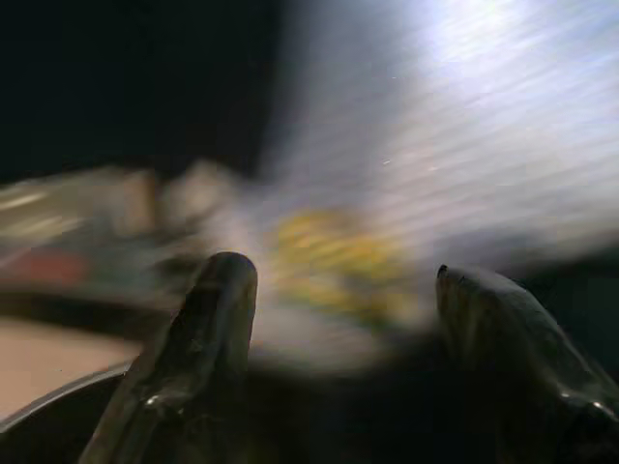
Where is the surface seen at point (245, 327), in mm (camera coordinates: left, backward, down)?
(14, -83, 20)

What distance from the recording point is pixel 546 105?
0.158 metres

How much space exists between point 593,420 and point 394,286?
0.173 m

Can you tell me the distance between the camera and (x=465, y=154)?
0.174 meters

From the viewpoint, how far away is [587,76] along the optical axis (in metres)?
0.152

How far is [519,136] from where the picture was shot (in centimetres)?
16.5

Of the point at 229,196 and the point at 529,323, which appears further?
the point at 229,196

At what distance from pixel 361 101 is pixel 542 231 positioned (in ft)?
0.342

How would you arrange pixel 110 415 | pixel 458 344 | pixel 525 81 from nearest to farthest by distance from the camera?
pixel 110 415 < pixel 458 344 < pixel 525 81

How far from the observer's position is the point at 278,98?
0.619 ft

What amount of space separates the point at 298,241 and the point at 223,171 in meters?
0.059

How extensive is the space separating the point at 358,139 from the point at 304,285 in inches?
4.26

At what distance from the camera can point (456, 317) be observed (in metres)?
0.093

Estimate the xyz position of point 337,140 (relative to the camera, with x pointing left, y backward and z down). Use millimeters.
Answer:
(-12, -191, -44)

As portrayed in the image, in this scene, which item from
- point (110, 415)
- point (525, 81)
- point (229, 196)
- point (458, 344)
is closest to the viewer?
point (110, 415)

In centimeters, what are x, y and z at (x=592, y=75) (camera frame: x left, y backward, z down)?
(-10.8, -15.2, -6.1)

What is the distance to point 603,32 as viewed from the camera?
14.6cm

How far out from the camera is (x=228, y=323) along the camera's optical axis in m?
0.069

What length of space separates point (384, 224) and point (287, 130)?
6.9cm

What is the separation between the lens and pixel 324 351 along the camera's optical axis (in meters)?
0.287

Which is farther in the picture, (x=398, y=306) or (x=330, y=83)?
(x=398, y=306)

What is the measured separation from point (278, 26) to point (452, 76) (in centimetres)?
7.8

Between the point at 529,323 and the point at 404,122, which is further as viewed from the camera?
the point at 404,122
